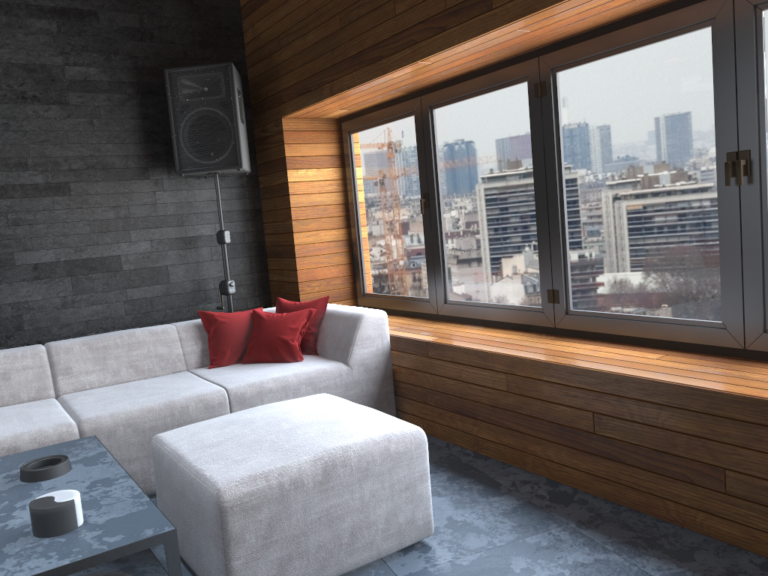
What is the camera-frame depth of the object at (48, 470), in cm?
227.9
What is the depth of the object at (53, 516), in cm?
183.0
